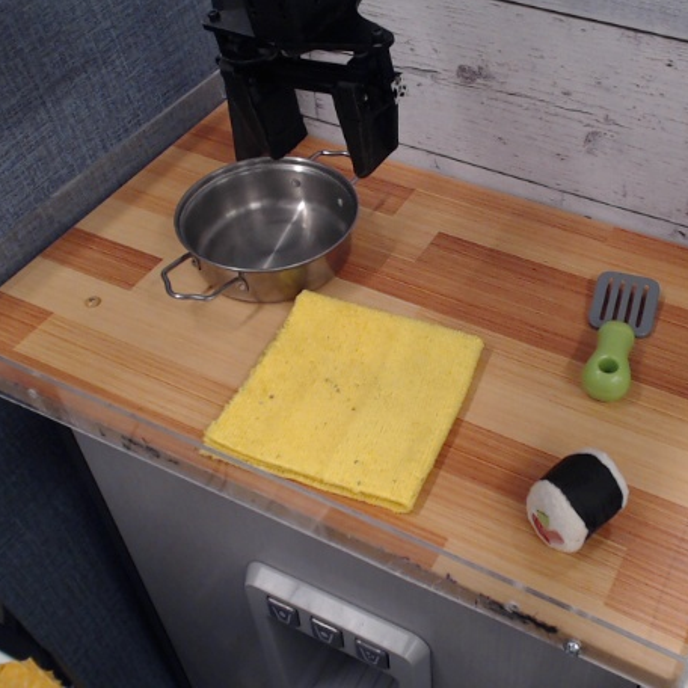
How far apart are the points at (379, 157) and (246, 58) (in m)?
0.077
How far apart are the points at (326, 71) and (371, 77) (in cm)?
2.5
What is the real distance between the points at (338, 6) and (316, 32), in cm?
1.9
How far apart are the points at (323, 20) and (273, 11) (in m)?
0.023
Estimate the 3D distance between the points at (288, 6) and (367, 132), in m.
0.061
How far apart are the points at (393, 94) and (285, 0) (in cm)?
5.8
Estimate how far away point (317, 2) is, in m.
0.393
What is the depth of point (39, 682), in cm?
26.1
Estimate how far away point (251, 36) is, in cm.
40.5
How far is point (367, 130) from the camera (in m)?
0.404
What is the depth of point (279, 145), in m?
0.453
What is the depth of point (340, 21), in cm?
39.9
